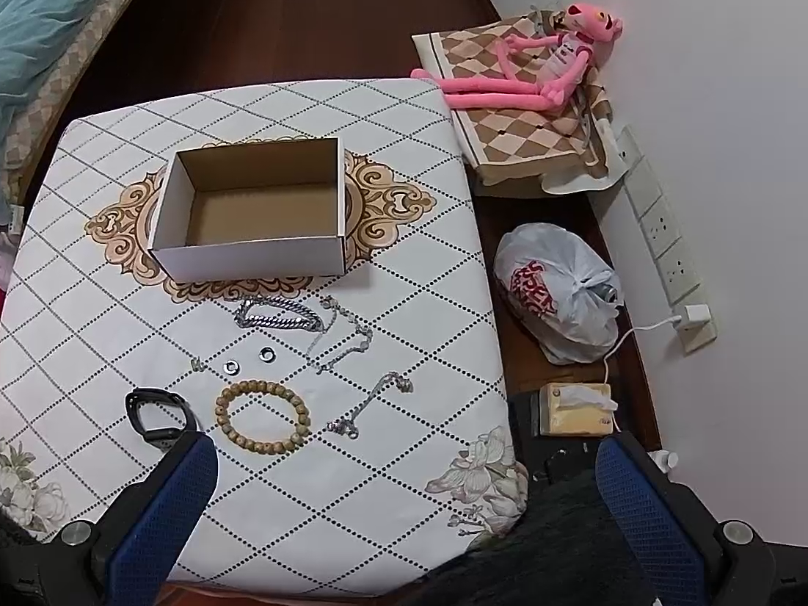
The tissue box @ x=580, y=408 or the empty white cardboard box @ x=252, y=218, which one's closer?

The empty white cardboard box, I think.

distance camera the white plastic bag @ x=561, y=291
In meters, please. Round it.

That's 0.76 m.

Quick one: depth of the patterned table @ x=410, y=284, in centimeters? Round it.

About 45 cm.

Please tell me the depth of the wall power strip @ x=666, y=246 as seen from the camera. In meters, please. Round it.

Close to 0.72 m.

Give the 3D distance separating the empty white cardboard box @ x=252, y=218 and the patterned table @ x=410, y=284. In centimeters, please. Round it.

Just about 19 cm.

